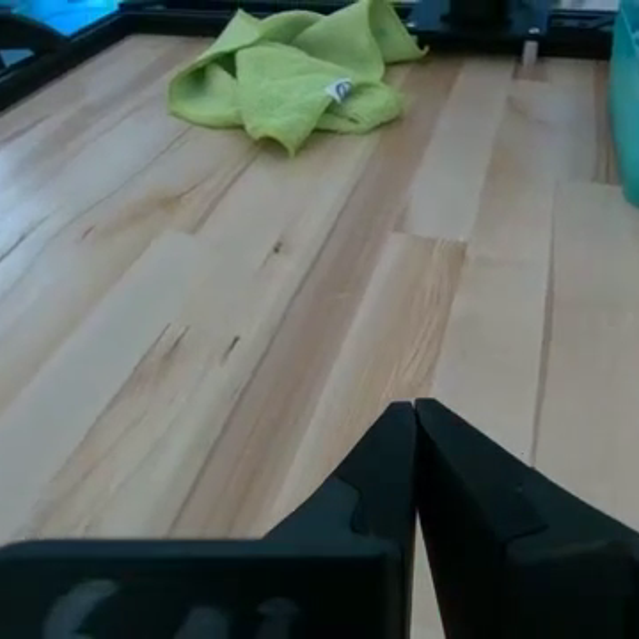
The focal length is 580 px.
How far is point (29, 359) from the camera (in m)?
0.266
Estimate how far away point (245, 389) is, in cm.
24.8
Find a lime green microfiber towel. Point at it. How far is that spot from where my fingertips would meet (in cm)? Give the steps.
Where the fingertips would meet: at (410, 425), depth ≈ 11.0 cm
Lime green microfiber towel: at (286, 78), depth ≈ 43.9 cm
Forward = object depth − fingertip depth = 43.9 − 11.0 = 32.9 cm
Right of the fingertips ≈ -6.4 cm
Down from the fingertips ≈ -20.8 cm
Straight-line distance = √(forward² + right² + down²) = √(32.9² + (-6.4)² + (-20.8)²) = 39.4 cm
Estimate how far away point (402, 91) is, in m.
0.472
